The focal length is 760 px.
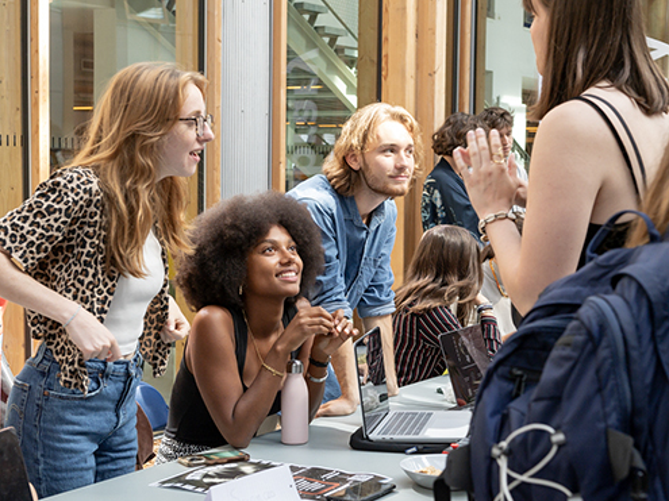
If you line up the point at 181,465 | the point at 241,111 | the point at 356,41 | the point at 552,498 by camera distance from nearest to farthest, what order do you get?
the point at 552,498, the point at 181,465, the point at 241,111, the point at 356,41

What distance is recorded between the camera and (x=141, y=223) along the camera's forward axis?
6.75ft

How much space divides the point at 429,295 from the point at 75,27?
226cm

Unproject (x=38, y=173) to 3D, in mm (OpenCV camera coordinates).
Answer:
(-1401, -365, 3634)

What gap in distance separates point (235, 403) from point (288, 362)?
0.60 feet

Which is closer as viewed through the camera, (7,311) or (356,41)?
(7,311)

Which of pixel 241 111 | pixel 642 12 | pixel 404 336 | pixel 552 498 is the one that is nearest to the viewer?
pixel 552 498

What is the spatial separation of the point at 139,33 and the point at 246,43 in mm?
622

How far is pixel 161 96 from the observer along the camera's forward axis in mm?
2131

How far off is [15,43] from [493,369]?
132 inches

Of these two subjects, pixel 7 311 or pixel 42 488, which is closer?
pixel 42 488

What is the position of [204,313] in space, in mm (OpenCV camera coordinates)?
(-375, 184, 2202)

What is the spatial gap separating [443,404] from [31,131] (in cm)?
238

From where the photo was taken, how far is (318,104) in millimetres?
5356

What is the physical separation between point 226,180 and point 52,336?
101 inches

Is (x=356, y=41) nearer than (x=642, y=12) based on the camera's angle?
No

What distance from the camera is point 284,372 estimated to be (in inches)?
83.5

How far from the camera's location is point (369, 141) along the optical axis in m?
2.85

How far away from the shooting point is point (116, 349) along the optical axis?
1930mm

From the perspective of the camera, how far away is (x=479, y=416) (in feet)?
3.09

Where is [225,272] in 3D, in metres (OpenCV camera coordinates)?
(-0.33, 0.07, 2.30)

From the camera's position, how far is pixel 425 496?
5.51ft

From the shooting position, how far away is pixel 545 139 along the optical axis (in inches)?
51.5
